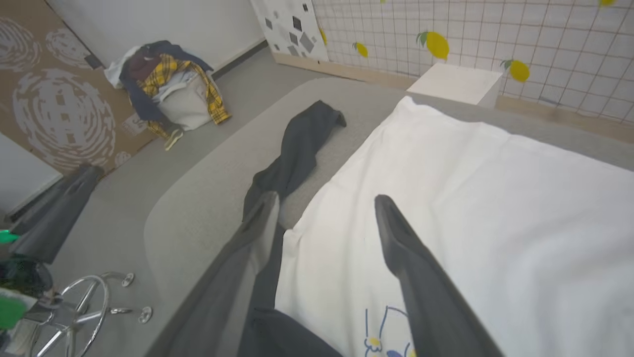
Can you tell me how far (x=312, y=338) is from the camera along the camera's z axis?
8.53 inches

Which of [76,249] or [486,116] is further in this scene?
[76,249]

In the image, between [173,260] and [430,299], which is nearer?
[430,299]

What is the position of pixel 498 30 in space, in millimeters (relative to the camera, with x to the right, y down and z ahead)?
(506, -413, 668)

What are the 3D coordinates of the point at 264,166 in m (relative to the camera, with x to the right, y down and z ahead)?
(-0.093, -0.019, 0.427)

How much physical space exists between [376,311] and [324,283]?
5.8 centimetres

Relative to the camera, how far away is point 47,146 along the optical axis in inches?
50.95

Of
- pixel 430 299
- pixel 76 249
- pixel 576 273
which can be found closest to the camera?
pixel 430 299

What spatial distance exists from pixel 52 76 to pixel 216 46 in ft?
3.228

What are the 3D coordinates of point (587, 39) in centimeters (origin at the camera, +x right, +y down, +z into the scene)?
(63.9, -32.9, 54.1)

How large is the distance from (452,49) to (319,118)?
2.134 ft

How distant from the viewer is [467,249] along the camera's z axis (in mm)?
233

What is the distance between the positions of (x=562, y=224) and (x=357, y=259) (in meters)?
0.196

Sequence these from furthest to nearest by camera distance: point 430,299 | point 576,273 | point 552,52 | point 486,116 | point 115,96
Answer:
point 115,96 > point 552,52 > point 486,116 > point 576,273 > point 430,299

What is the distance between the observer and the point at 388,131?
1.199 ft

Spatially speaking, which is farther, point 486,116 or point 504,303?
point 486,116

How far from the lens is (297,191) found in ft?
1.160

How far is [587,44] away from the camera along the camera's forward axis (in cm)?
54.6

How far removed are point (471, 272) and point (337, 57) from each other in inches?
47.57

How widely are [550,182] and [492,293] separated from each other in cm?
14.3

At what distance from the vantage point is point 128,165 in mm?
1528

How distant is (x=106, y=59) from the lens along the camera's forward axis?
4.780 feet

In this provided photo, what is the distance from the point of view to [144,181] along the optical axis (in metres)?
1.340
